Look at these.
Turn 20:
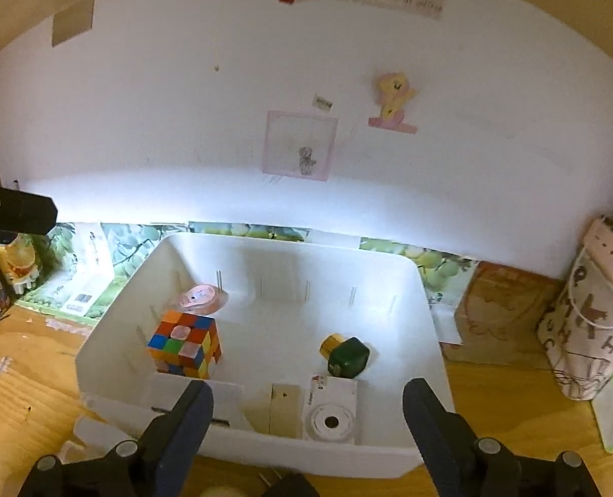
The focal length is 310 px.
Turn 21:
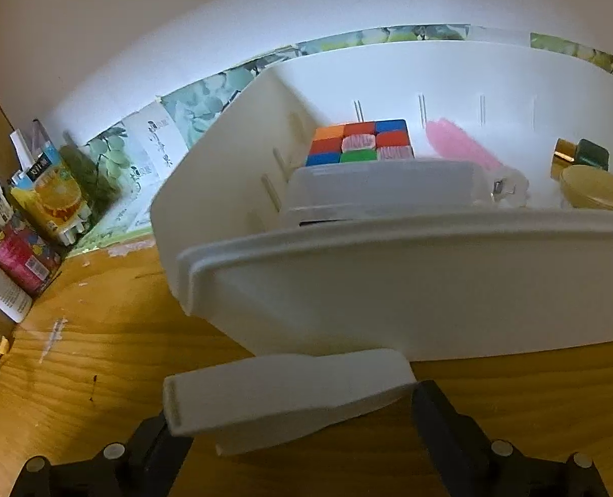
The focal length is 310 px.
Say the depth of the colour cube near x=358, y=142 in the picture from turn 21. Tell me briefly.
Its depth is about 15.9 centimeters.
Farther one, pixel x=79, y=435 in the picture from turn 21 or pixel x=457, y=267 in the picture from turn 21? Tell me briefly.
Pixel x=79, y=435 in the picture from turn 21, I'd say.
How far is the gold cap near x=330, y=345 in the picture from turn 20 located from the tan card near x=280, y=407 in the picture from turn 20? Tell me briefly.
About 8.5 centimeters apart.
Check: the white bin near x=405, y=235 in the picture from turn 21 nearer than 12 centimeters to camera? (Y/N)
Y
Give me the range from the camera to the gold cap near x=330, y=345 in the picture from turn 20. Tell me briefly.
30.9 centimeters or so.
